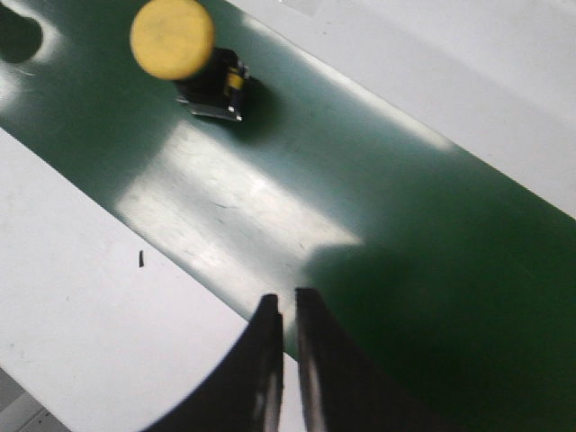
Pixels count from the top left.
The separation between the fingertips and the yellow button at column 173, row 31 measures 11.6 cm.
